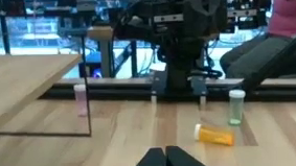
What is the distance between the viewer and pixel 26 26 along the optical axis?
13.798 feet

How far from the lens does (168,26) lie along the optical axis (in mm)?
596

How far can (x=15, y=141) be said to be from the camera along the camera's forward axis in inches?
22.47

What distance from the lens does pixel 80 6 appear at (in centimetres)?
371.9

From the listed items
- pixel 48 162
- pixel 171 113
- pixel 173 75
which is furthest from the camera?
pixel 173 75

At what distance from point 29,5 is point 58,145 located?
393.4 cm

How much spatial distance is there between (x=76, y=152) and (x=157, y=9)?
27.7 centimetres

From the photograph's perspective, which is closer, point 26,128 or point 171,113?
point 26,128

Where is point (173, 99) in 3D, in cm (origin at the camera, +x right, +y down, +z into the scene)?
(5.7, 3.8, 75.7)

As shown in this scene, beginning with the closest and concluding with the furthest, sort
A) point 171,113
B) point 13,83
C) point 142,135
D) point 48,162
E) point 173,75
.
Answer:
point 13,83
point 48,162
point 142,135
point 171,113
point 173,75

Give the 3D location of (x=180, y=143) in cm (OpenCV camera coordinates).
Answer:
(5.3, 10.0, 55.7)

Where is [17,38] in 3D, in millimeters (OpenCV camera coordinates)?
(-1663, -569, 4252)

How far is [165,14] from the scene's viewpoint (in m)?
0.600

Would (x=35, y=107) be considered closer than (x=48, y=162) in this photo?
No

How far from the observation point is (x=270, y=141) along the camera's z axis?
0.563 metres

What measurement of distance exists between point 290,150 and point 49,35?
157.88 inches

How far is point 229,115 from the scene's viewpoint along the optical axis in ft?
2.212

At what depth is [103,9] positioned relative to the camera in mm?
3662

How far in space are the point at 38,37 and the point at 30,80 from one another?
406.3cm

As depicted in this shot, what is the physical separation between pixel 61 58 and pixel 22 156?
16.6cm

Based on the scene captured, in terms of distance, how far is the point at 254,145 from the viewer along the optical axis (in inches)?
21.67

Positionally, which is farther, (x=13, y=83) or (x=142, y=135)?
(x=142, y=135)

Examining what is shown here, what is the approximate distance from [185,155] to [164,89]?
673mm
